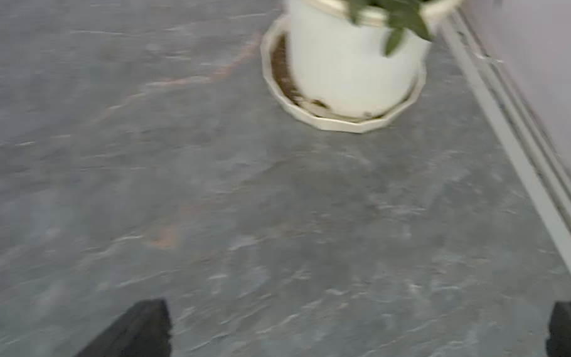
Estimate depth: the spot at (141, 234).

14.0 inches

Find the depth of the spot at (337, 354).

12.4 inches

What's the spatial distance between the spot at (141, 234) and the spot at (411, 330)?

8.3 inches

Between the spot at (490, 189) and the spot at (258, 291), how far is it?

8.5 inches

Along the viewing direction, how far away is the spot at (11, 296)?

13.3 inches

